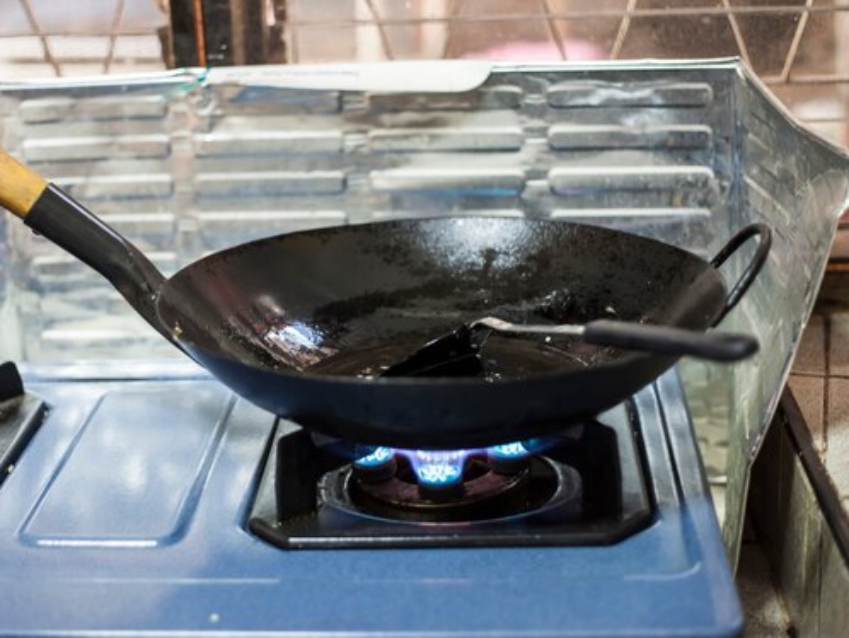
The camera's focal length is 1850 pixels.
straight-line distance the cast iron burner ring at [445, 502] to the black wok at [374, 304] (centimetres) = 19.6
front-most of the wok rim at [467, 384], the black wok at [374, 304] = wok rim
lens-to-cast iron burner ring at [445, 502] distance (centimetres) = 110.3
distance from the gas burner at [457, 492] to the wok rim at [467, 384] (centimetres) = 13.9
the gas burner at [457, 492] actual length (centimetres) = 23.4
